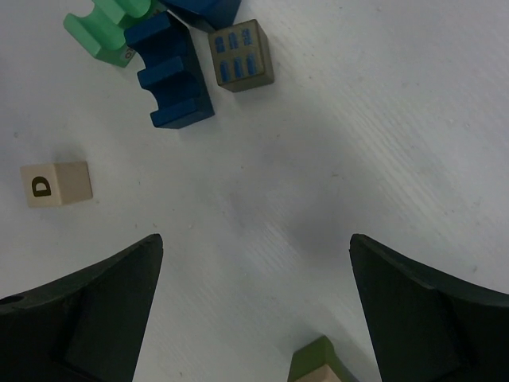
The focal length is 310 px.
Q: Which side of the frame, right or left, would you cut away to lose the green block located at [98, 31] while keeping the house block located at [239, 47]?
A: left
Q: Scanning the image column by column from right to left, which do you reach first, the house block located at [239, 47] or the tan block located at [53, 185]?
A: the house block
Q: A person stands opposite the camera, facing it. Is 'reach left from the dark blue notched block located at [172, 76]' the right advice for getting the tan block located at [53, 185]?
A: no
